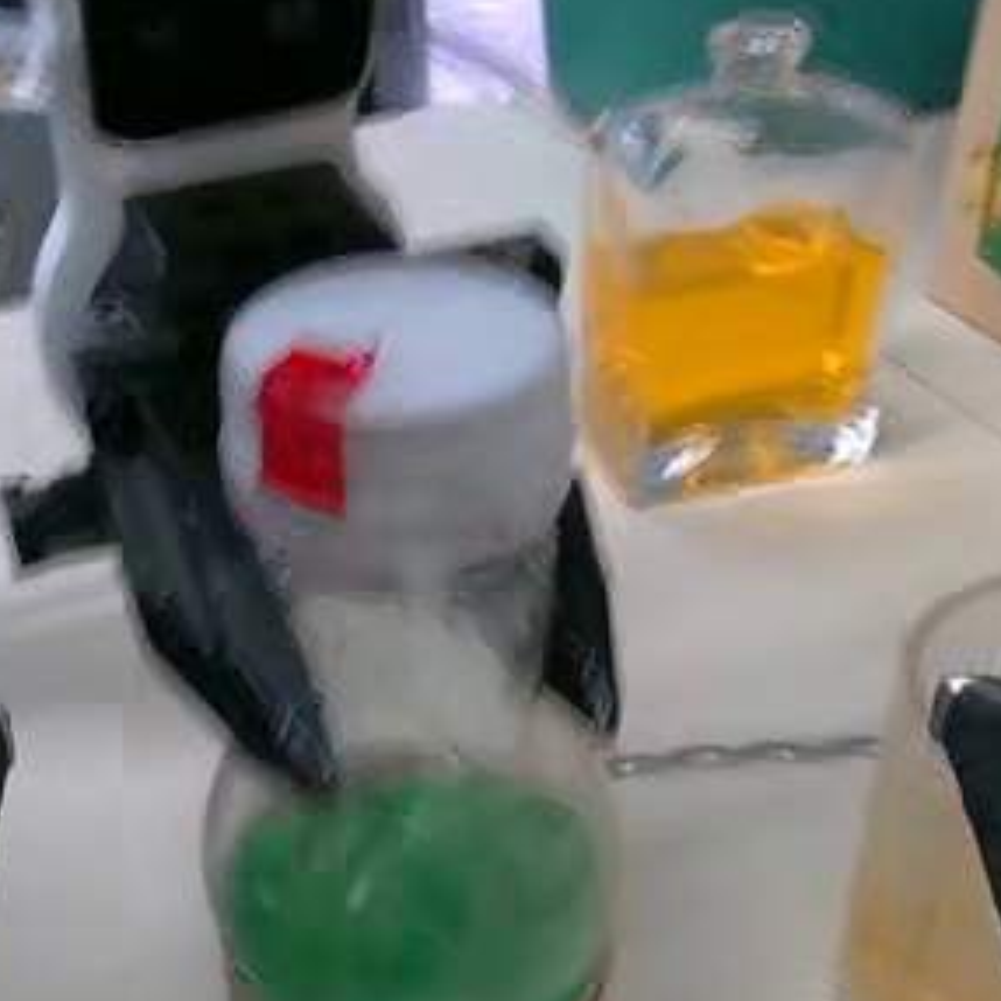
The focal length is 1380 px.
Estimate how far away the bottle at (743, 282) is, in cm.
42.1
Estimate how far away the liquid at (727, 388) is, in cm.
45.1
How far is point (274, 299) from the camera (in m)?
0.14
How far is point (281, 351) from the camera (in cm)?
13.4
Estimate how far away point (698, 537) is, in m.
0.44
